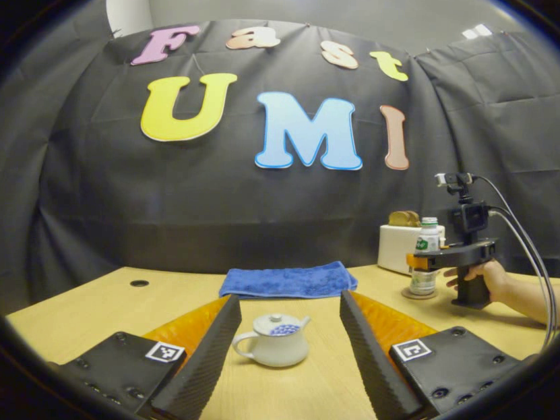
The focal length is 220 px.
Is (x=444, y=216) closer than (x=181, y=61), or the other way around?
(x=181, y=61)

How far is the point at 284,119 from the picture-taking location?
2.231 ft

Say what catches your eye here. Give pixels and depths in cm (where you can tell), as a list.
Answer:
- white toaster (396, 246): 61.6 cm
- water bottle (429, 238)
- wooden table (76, 307)
- white teapot (271, 342): 21.9 cm
- folded blue towel (288, 281): 53.6 cm

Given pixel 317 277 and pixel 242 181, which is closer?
pixel 317 277

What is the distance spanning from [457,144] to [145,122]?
130.9cm

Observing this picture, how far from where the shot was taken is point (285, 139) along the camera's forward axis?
680 millimetres

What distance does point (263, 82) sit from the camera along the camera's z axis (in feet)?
2.221

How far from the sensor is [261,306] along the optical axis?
0.442 meters

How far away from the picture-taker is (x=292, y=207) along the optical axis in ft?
2.232

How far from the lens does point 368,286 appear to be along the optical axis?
1.711 ft

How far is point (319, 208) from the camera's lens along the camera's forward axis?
27.32 inches

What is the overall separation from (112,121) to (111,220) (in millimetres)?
424

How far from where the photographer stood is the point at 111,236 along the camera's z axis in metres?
0.595

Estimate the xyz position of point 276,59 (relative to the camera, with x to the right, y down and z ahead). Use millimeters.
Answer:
(-20, -709, 691)

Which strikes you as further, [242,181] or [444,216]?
[444,216]

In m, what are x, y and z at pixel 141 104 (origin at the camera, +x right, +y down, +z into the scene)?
(-0.526, -0.446, 0.595)

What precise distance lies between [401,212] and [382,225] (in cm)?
12.8

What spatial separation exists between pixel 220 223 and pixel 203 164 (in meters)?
0.217
